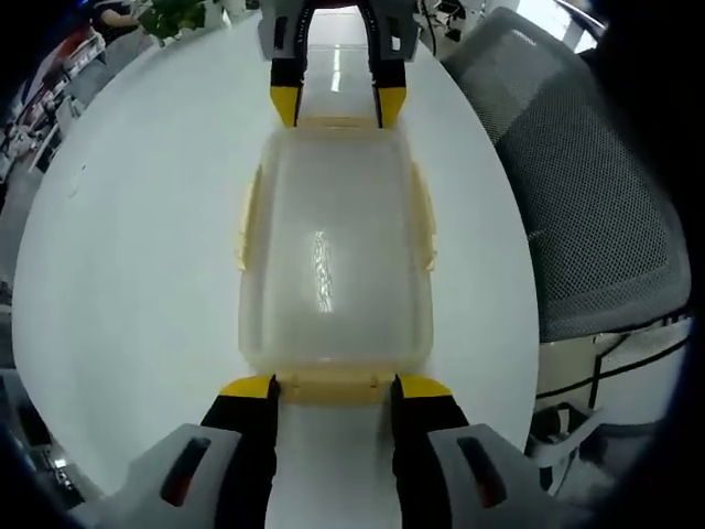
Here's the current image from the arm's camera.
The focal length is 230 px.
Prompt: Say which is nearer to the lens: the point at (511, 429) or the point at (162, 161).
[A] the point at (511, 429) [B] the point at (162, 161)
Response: A

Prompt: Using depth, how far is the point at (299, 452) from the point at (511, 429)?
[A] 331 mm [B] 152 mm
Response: B

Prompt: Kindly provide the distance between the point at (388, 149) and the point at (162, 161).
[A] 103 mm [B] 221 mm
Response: B

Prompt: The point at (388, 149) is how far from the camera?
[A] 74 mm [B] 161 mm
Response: B

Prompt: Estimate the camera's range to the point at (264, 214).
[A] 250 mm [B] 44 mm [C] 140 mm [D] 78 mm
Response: C

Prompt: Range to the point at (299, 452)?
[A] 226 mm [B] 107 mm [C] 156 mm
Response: B

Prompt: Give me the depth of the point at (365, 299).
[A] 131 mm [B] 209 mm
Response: A

